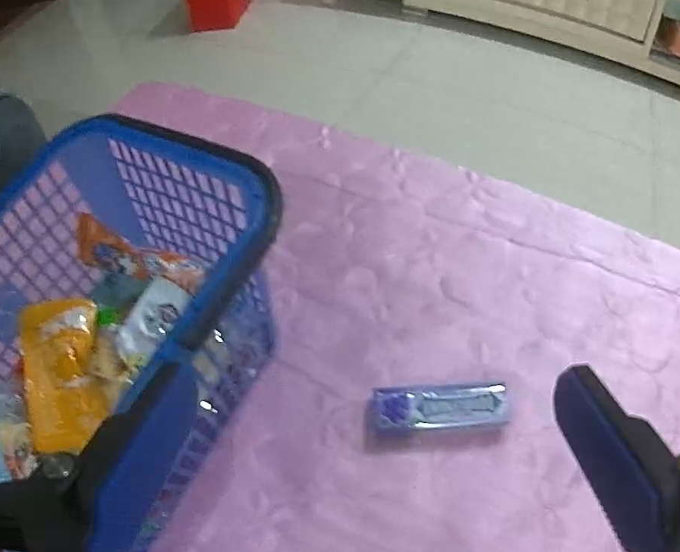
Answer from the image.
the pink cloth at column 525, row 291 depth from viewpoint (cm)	30
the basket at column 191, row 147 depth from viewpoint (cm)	22
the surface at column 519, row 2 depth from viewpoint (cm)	117
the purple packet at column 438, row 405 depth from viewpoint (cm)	25
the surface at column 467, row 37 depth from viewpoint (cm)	129
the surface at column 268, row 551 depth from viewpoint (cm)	23
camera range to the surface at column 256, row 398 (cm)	28
